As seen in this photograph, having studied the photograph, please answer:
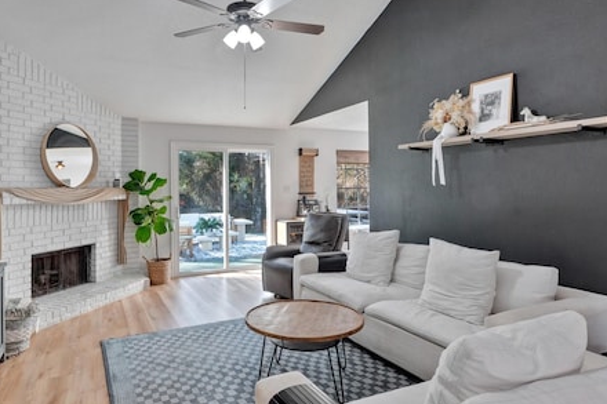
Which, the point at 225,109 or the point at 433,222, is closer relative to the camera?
the point at 433,222

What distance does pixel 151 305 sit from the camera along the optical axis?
14.6ft

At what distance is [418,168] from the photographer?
160 inches

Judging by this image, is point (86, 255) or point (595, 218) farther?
point (86, 255)

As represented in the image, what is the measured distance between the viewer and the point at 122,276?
5226 millimetres

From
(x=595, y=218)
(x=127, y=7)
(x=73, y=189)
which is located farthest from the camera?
(x=73, y=189)

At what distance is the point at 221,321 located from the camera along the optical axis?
396 centimetres

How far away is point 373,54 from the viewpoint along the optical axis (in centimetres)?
453

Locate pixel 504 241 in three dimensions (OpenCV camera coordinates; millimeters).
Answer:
(1534, 298, 3358)

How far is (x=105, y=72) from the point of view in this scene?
14.0 feet

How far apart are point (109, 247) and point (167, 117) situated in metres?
1.95

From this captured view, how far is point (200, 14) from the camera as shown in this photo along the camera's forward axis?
145 inches

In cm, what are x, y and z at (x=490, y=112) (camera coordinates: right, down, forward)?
(144, -72, 331)

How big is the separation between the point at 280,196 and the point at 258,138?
102 cm

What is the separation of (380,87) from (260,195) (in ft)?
9.23

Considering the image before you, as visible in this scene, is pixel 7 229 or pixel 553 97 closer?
pixel 553 97

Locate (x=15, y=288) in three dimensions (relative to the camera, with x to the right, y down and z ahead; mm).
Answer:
(-2887, 872, 3770)

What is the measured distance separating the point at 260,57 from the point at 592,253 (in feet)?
11.6

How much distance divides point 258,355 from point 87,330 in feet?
5.67

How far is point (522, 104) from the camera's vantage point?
3148 mm

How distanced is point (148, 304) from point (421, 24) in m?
4.13

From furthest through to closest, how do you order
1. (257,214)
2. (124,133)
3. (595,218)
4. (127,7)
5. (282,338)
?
(257,214), (124,133), (127,7), (595,218), (282,338)

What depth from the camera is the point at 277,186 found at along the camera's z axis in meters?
6.60
